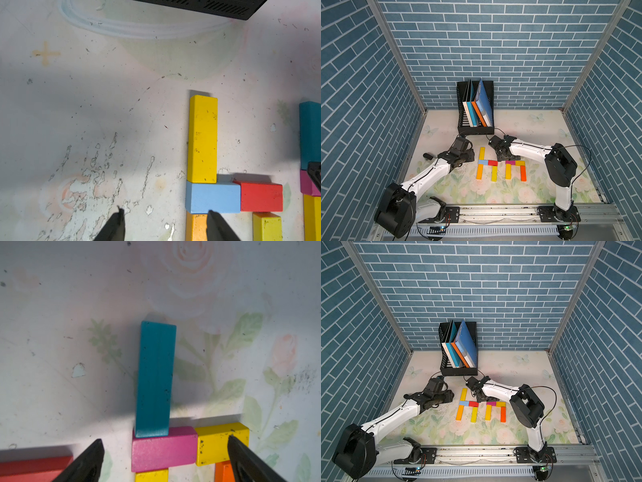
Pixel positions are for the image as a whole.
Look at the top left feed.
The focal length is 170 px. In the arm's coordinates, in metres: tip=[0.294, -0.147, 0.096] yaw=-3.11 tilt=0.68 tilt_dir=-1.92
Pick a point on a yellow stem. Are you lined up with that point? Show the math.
Yellow stem: at (202, 140)
Where the gripper would land if it went straight down: (142, 180)
Gap right in the image ≈ 0.063 m
Gap up in the image ≈ 0.038 m
Image right, in the arm's axes = (cos(yaw), sin(yaw)) = (cos(-3.11), sin(-3.11)) = (-1.000, -0.032)
Image up, in the arm's axes = (-sin(yaw), cos(yaw)) = (0.032, -1.000)
Move = gap right × image right + gap up × image up = 0.063 × (-1.000, -0.032) + 0.038 × (0.032, -1.000) = (-0.062, -0.040) m
Target = tip + move = (0.294, -0.147) + (-0.062, -0.040) = (0.232, -0.187) m
Length of the move = √((-0.062)² + (-0.040)²) = 0.074 m
Lined up (within 0.02 m)? 0.074 ≥ 0.02, so no
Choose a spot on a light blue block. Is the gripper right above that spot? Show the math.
Light blue block: at (212, 197)
Where the gripper would land if it went straight down: (142, 180)
Gap right in the image ≈ 0.072 m
Gap up in the image ≈ -0.019 m
Image right, in the arm's axes = (cos(yaw), sin(yaw)) = (cos(-3.11), sin(-3.11)) = (-1.000, -0.032)
Image up, in the arm's axes = (-sin(yaw), cos(yaw)) = (0.032, -1.000)
Move = gap right × image right + gap up × image up = 0.072 × (-1.000, -0.032) + (-0.019) × (0.032, -1.000) = (-0.073, 0.017) m
Target = tip + move = (0.294, -0.147) + (-0.073, 0.017) = (0.221, -0.130) m
Length of the move = √((-0.073)² + 0.017²) = 0.075 m
Lined up (within 0.02 m)? 0.075 ≥ 0.02, so no
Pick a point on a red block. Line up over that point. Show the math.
Red block: at (260, 196)
Where the gripper would land if it went straight down: (142, 180)
Gap right in the image ≈ 0.134 m
Gap up in the image ≈ -0.022 m
Image right, in the arm's axes = (cos(yaw), sin(yaw)) = (cos(-3.11), sin(-3.11)) = (-1.000, -0.032)
Image up, in the arm's axes = (-sin(yaw), cos(yaw)) = (0.032, -1.000)
Move = gap right × image right + gap up × image up = 0.134 × (-1.000, -0.032) + (-0.022) × (0.032, -1.000) = (-0.135, 0.018) m
Target = tip + move = (0.294, -0.147) + (-0.135, 0.018) = (0.159, -0.129) m
Length of the move = √((-0.135)² + 0.018²) = 0.136 m
Already lined up (within 0.02 m)? 0.136 ≥ 0.02, so no
